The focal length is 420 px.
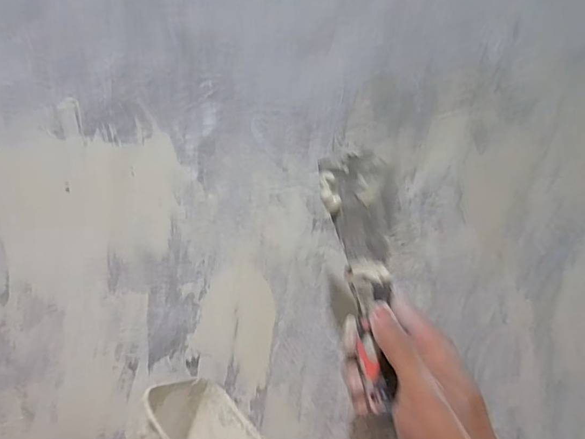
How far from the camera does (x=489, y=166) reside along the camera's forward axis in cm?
45.4

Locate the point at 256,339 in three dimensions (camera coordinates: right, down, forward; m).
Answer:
(-0.036, 0.119, 0.414)

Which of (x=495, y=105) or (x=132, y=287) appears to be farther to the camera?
(x=495, y=105)

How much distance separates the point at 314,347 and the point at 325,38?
317 millimetres

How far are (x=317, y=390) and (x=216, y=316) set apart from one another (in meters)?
0.126

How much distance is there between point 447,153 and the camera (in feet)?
1.466

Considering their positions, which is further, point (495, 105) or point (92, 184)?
point (495, 105)

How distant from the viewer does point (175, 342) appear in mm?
402

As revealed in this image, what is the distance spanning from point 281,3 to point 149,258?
0.291m

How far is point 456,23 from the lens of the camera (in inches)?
17.91

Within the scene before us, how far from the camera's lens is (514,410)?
17.80 inches

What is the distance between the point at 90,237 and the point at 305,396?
260 mm

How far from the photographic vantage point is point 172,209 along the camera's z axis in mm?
408

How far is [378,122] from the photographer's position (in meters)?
0.440

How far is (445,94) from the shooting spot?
0.452 meters

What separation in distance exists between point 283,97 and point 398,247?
19.4 centimetres

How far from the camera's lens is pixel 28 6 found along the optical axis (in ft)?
1.301

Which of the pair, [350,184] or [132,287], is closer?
[350,184]

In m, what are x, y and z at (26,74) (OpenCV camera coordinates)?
(-0.256, -0.139, 0.395)

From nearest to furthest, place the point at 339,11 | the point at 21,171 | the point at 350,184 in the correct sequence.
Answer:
the point at 350,184 < the point at 21,171 < the point at 339,11

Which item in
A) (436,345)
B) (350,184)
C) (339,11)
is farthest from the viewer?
(339,11)

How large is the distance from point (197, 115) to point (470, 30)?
0.305m

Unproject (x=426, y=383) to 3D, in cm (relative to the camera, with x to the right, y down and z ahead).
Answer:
(8.1, 10.0, 25.6)
